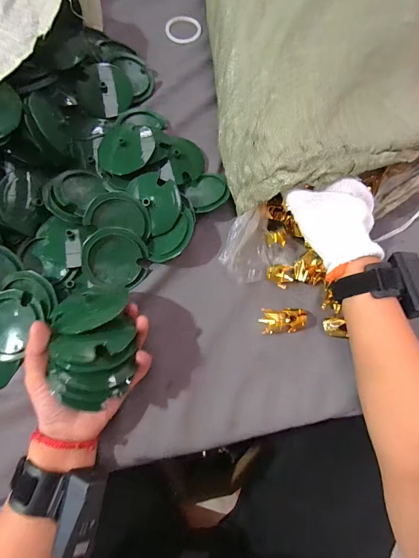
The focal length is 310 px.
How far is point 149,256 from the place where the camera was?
14.60 inches

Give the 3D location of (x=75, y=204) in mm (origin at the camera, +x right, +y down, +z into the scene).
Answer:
(-160, -89, 369)

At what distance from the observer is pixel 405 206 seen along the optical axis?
41.5cm

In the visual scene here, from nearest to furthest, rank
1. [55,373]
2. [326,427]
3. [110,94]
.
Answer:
[55,373] < [326,427] < [110,94]

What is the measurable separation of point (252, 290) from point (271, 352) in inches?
2.97

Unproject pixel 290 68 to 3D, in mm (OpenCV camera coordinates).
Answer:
(89, -231, 337)

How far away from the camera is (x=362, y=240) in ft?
1.053

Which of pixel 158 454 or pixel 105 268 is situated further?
pixel 105 268

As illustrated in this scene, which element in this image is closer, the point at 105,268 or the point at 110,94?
the point at 105,268

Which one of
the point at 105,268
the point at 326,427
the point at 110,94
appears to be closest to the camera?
the point at 105,268

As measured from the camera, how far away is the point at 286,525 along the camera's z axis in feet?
1.316

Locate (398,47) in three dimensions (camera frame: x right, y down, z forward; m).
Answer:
(0.211, -0.259, 0.343)

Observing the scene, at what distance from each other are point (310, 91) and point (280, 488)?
1.646 ft

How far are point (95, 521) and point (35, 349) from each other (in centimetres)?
15.4

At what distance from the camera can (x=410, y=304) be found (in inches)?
12.63

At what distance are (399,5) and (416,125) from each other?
124 mm

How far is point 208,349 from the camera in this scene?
0.357 metres

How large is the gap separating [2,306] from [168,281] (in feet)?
0.624

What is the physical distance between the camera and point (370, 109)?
1.120ft

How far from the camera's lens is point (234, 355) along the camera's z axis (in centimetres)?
35.4

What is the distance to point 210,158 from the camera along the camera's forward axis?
43.8 cm

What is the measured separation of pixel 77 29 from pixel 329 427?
2.195ft

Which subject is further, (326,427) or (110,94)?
(110,94)
